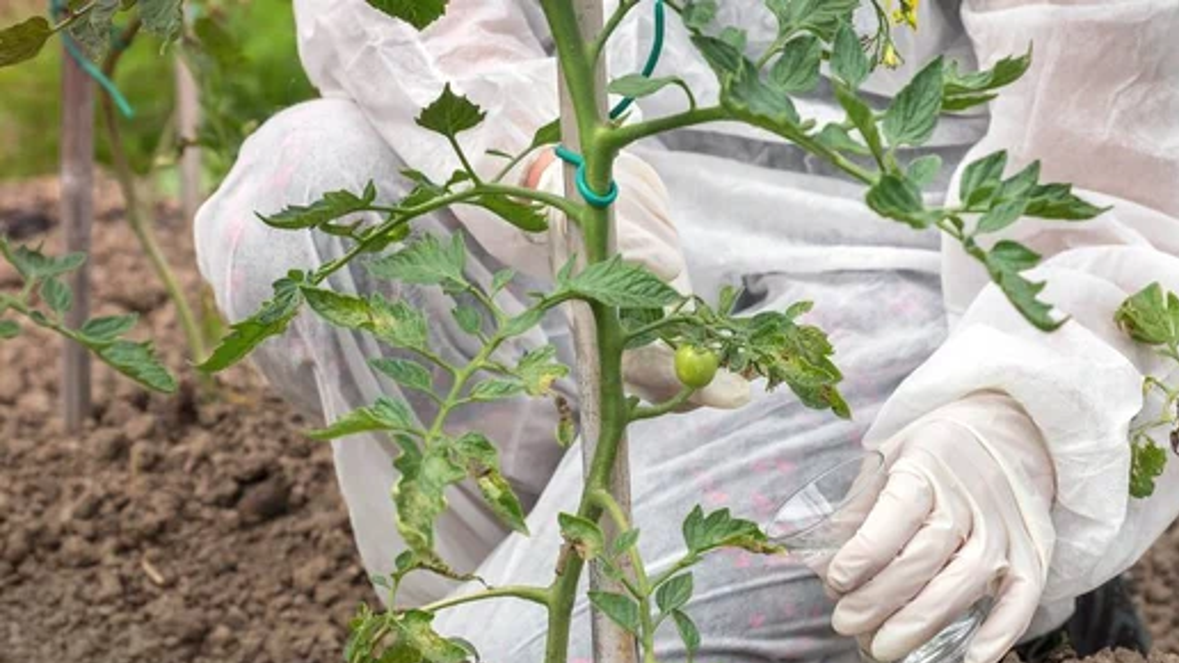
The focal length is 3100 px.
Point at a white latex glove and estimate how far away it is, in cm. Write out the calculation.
Position in the image: (951, 533)
Edge pixels: (883, 659), (1017, 405)
Span in the image = √((1017 − 883)² + (659 − 405)²) = 287 px
Physical span ≈ 15.0 cm
Depth = focal length × physical span / span in the image = 3100 × 15.0 / 287 = 162.0 cm
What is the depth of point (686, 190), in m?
1.936
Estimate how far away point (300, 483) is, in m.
2.208
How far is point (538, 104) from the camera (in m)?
1.756
